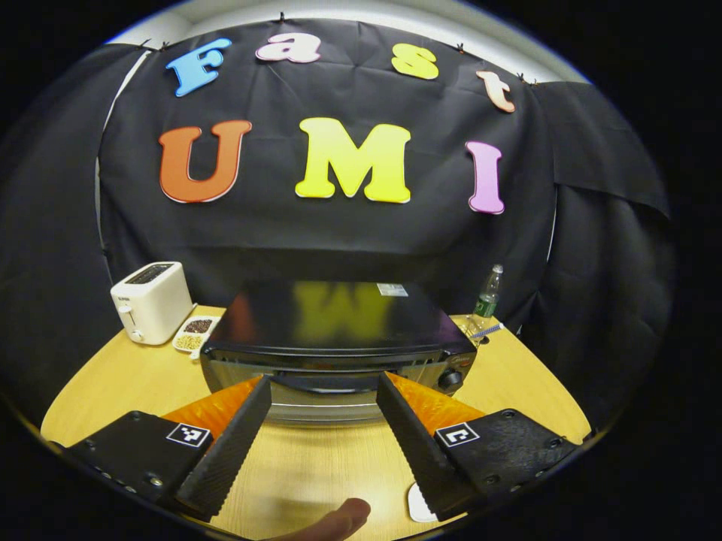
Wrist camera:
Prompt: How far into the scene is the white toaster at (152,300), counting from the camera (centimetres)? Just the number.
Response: 33.4

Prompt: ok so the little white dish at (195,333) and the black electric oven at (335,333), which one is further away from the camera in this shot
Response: little white dish

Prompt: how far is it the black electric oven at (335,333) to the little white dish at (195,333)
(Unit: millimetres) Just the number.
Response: 380

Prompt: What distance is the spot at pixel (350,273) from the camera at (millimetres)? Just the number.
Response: 675

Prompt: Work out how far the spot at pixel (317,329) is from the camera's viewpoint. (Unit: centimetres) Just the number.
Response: 26.3

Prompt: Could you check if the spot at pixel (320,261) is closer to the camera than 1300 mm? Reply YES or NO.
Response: YES

